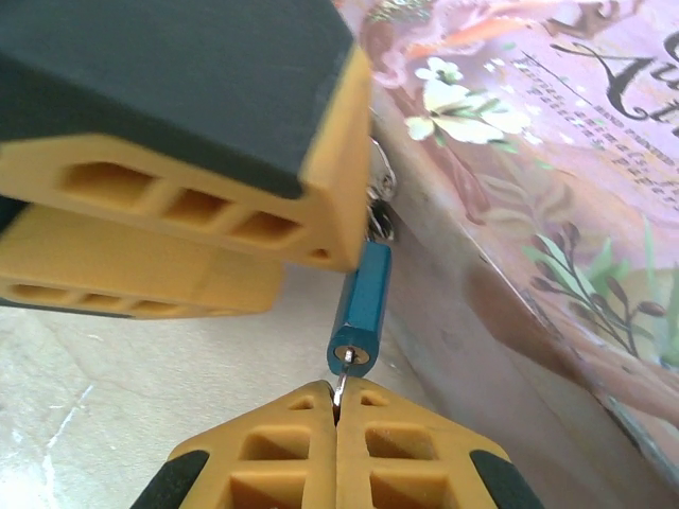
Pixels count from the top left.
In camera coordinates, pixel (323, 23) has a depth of 6 centimetres.
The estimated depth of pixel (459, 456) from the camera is 6 centimetres.
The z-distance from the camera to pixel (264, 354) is 16 centimetres.
